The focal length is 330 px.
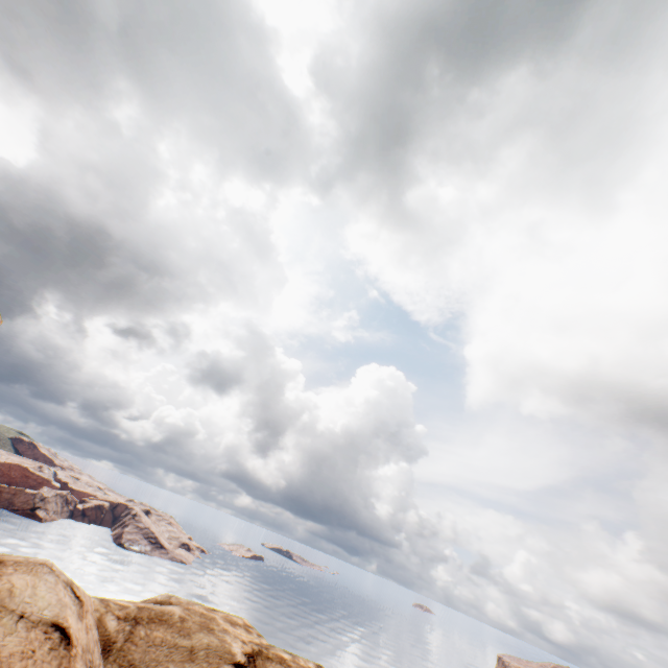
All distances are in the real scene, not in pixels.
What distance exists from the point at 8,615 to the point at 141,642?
10.2 feet

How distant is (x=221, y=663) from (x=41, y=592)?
2936 mm

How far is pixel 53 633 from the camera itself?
3359 millimetres

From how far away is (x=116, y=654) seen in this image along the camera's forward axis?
500 cm

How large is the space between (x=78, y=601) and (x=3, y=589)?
3.34ft

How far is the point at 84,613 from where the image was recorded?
4.13 m

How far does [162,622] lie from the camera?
5891 mm

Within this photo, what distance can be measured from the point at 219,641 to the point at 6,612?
3.74 meters

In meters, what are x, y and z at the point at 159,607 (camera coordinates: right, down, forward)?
(-3.24, 5.08, 6.19)

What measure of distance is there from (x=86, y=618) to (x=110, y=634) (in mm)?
1750

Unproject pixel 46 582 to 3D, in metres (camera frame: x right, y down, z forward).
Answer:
(-3.37, 2.92, 3.92)

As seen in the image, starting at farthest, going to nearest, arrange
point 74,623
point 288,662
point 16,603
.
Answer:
point 288,662 → point 74,623 → point 16,603

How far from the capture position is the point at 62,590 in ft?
13.2

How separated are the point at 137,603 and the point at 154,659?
1.48 m

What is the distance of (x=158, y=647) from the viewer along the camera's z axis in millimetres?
5383

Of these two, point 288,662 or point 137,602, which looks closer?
point 288,662

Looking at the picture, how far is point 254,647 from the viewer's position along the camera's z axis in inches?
228

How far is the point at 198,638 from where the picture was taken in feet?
18.6

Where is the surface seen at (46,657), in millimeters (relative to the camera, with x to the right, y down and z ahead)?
(-2660, 2988, 3090)

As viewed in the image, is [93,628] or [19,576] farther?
[93,628]

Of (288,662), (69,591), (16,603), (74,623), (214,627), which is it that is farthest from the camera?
(214,627)

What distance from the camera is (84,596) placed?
14.5 feet

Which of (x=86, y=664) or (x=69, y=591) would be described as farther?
(x=69, y=591)
